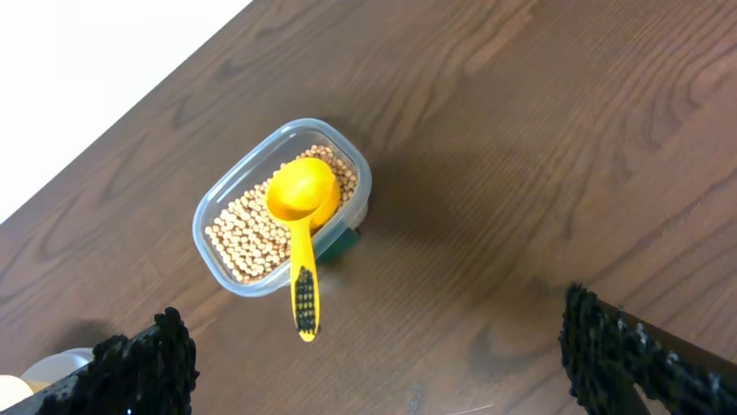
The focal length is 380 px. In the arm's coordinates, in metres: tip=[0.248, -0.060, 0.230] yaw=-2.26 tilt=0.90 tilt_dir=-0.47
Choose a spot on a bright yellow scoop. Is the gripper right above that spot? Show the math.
Bright yellow scoop: pixel (303, 191)
Going straight down, the gripper lands at: (444, 369)
Offset right in the picture ≈ -0.106 m
Offset up in the picture ≈ 0.145 m
Picture right, in the arm's axes = (cos(yaw), sin(yaw)) = (cos(-2.26), sin(-2.26)) = (-0.636, -0.772)
Picture up, in the arm's axes = (-sin(yaw), cos(yaw)) = (0.772, -0.636)
Move = offset right × picture right + offset up × picture up = -0.106 × (-0.636, -0.772) + 0.145 × (0.772, -0.636) = (0.179, -0.010) m
Goal = tip + move = (0.248, -0.060) + (0.179, -0.010) = (0.427, -0.070) m
Length of the move = √(0.179² + (-0.010)²) = 0.179 m
Lined up (within 0.02 m)? 0.179 ≥ 0.02, so no
